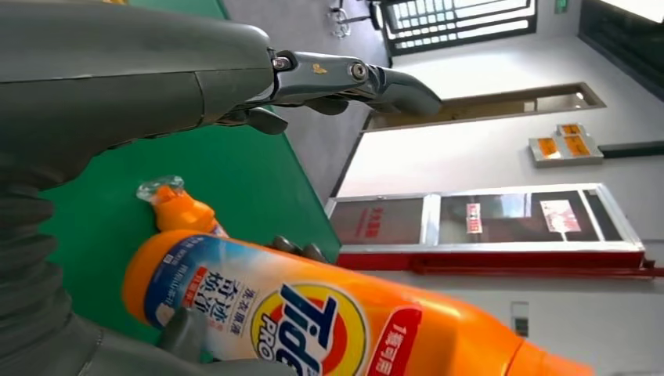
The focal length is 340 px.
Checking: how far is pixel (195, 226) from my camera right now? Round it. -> 17 inches
